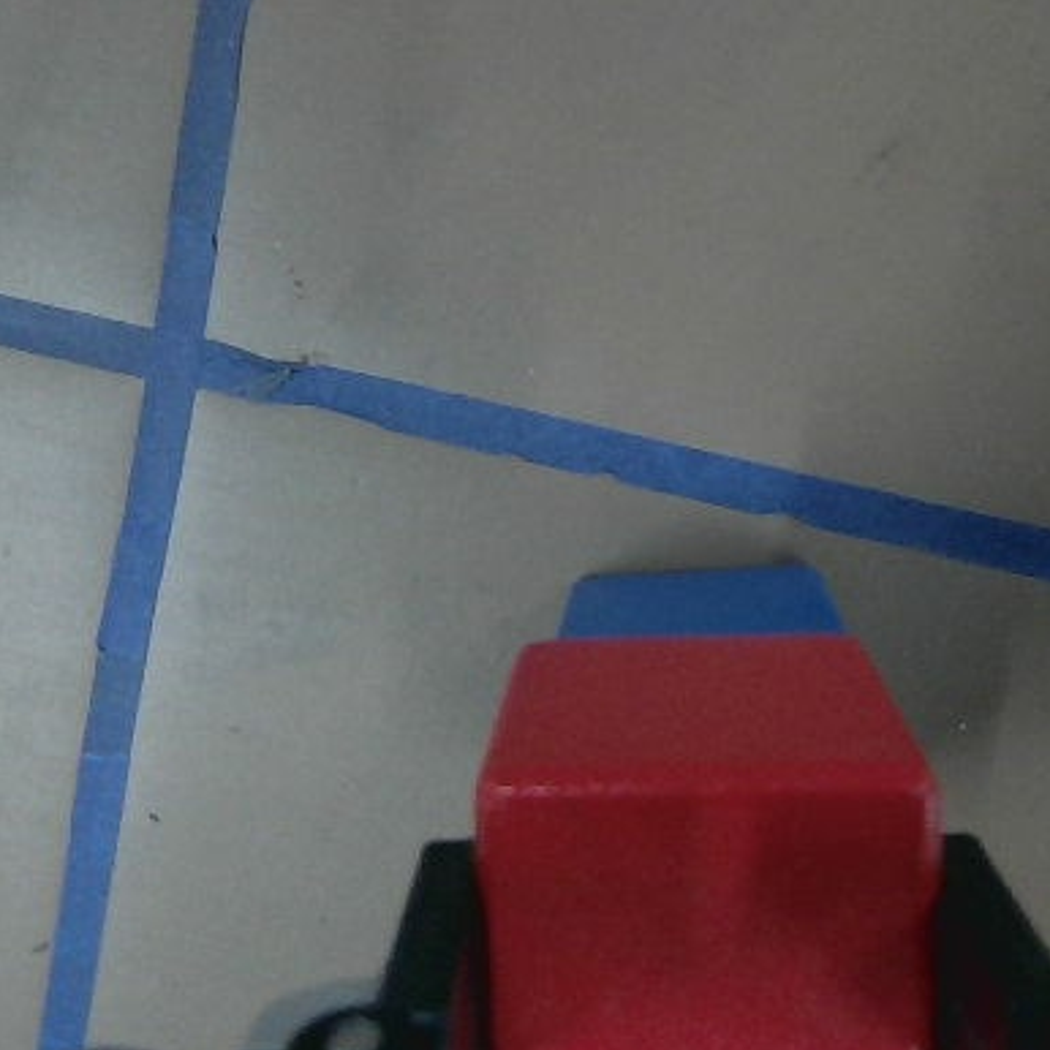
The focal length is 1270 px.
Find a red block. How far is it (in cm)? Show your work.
Position in the image: (711, 844)
Edges: (480, 870), (937, 870)
Apparent size = 937 - 480 = 457 px
Physical size ≈ 4.9 cm
Distance = focal length · physical size / apparent size = 1270 · 4.9 / 457 = 13.6 cm
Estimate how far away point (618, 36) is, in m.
0.230
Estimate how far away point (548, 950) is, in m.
0.137
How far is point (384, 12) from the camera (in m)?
0.231
